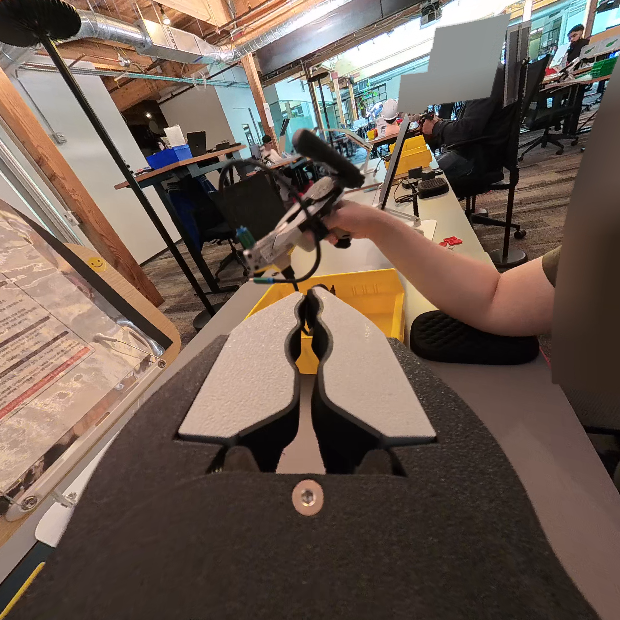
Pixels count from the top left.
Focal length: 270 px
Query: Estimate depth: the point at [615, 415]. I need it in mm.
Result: about 403 mm
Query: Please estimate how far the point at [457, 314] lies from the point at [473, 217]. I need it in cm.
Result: about 208.3 cm
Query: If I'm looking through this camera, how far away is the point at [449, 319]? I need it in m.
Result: about 0.511 m
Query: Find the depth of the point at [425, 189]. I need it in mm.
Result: about 1276 mm
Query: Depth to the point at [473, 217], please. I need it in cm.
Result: about 211.7 cm
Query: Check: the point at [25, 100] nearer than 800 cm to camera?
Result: yep
